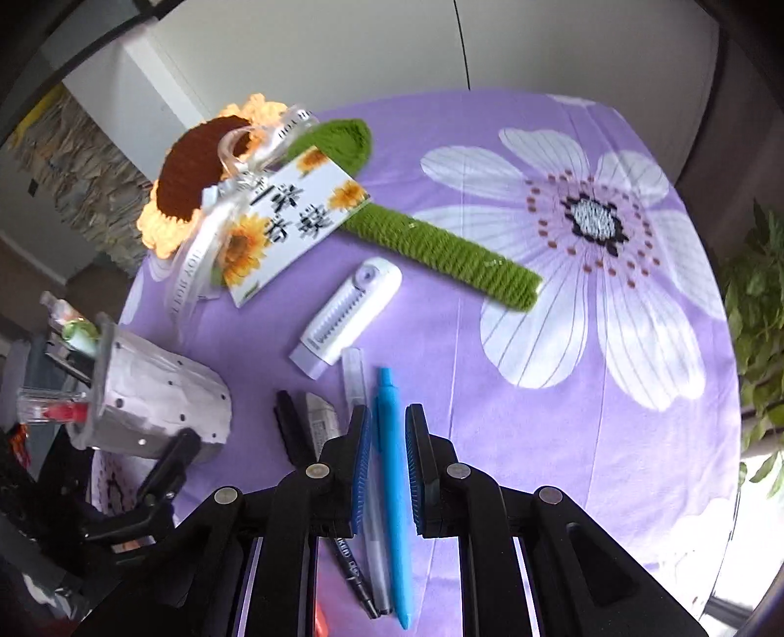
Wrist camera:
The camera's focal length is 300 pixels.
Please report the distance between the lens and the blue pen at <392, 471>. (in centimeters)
Depth: 13 centimeters.

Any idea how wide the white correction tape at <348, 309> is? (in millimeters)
That'd be about 26 millimeters.

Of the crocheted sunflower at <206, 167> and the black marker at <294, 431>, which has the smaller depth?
The black marker is closer to the camera.

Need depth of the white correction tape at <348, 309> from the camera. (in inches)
Maybe 6 inches.

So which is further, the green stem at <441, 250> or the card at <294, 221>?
It's the card.

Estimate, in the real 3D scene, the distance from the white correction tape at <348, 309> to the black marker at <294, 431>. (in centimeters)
Best guess: 7 centimeters.

